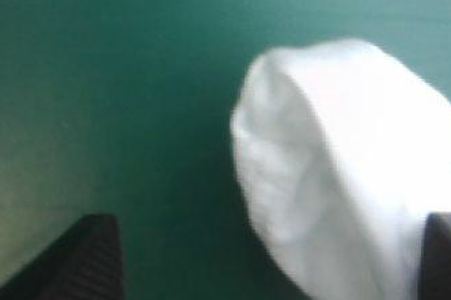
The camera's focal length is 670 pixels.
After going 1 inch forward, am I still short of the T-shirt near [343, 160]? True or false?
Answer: False.
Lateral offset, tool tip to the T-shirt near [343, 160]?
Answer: Right by 1.3 centimeters.
